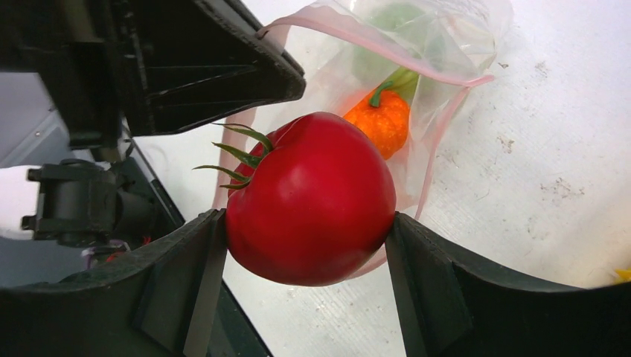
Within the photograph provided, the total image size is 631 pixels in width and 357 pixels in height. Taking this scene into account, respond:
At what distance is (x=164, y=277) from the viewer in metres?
0.084

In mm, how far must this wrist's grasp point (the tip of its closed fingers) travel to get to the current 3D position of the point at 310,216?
36

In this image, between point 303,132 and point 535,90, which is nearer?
point 303,132

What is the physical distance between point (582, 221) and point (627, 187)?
53 millimetres

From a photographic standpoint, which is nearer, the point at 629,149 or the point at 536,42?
the point at 629,149

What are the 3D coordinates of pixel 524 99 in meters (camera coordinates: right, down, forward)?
(0.234, -0.087, 0.354)

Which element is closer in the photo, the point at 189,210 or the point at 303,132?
the point at 303,132

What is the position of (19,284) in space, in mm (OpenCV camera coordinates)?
(-444, 161, 483)

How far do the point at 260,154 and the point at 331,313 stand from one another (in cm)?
27.6

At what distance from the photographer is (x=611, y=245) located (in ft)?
0.993

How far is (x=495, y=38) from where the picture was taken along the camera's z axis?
37.9cm

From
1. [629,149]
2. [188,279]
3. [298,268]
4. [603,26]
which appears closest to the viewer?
[188,279]

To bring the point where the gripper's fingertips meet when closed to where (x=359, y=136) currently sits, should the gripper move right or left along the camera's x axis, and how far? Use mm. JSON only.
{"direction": "right", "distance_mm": 22}

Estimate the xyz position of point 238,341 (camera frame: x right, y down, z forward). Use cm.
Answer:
(-8.7, 19.1, 37.6)

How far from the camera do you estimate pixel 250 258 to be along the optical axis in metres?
0.125

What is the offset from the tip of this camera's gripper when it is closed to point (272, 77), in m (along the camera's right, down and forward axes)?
(-0.016, -0.066, 0.004)

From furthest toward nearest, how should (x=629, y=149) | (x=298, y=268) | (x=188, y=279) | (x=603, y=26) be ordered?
(x=603, y=26)
(x=629, y=149)
(x=298, y=268)
(x=188, y=279)

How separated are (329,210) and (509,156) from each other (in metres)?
0.311

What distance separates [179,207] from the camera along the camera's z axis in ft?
1.451

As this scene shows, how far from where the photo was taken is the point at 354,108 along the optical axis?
0.327 m

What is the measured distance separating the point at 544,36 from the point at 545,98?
0.251 ft

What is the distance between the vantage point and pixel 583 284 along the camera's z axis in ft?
0.990

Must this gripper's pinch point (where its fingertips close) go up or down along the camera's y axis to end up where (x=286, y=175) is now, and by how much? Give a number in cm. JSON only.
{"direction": "up", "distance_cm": 1.9}

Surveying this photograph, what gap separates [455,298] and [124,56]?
0.123 metres

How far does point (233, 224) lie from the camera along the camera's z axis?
128 mm

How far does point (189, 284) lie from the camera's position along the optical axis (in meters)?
0.100

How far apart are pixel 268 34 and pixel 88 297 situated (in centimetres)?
12.2
